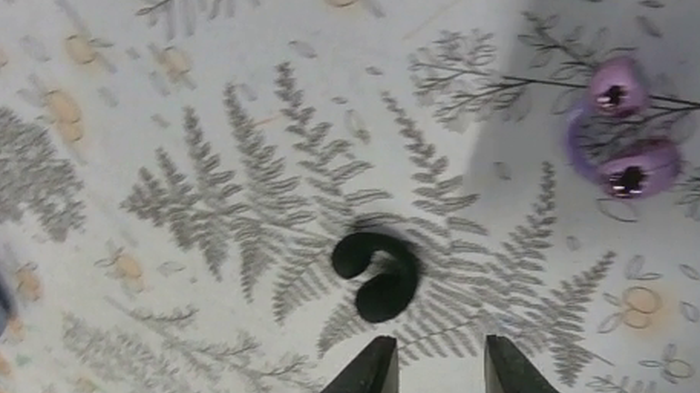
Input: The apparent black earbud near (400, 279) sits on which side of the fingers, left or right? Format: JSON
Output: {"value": "left"}
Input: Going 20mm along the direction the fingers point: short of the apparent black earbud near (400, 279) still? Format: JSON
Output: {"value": true}
